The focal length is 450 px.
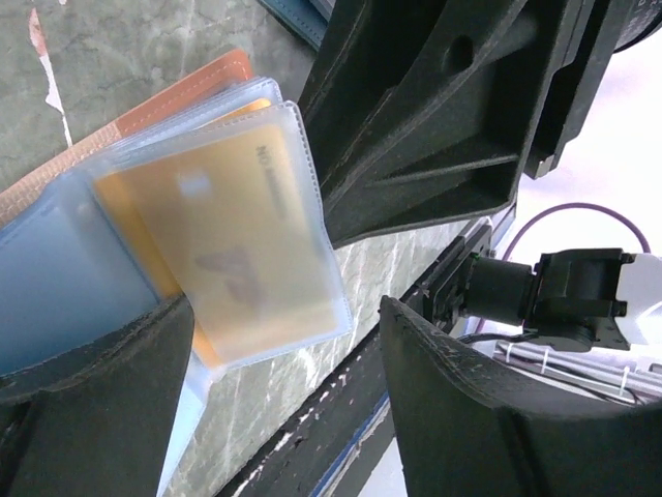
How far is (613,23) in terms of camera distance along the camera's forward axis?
0.123 m

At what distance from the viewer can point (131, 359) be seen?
9.1 cm

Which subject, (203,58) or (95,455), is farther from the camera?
(203,58)

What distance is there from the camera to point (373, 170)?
5.42 inches

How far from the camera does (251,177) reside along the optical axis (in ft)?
0.394

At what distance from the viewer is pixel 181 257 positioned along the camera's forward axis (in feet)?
0.417

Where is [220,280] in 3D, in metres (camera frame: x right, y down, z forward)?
(-0.034, 0.010, 0.134)

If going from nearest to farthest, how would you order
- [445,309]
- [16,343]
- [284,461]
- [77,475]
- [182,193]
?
[77,475]
[16,343]
[182,193]
[284,461]
[445,309]

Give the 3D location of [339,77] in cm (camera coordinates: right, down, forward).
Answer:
(0.3, -5.5, 14.4)

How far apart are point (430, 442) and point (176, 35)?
0.136 meters

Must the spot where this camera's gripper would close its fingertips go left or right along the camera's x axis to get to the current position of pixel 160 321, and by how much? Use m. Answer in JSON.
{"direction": "left", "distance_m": 0.028}

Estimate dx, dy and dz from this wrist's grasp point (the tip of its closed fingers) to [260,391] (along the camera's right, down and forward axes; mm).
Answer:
(-18, 50, 62)

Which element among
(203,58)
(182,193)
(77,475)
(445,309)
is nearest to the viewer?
(77,475)

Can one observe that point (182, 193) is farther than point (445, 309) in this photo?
No

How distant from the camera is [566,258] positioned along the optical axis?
0.411 meters

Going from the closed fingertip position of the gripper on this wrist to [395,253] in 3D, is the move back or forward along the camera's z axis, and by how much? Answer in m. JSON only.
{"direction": "forward", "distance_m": 0.177}

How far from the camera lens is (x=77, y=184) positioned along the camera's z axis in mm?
113

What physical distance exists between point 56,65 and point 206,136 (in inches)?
1.72

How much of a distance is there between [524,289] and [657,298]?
99 millimetres

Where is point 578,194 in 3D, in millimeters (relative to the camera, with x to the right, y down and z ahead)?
(354, -78, 660)

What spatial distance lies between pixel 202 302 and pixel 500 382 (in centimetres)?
9.0

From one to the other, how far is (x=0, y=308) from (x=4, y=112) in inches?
1.83

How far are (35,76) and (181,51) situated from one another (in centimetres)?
4.9

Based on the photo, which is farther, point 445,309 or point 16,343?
point 445,309

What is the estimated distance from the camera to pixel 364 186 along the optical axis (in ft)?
0.462

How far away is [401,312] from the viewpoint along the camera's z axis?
12.2 cm

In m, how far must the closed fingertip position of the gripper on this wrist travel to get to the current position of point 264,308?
0.007
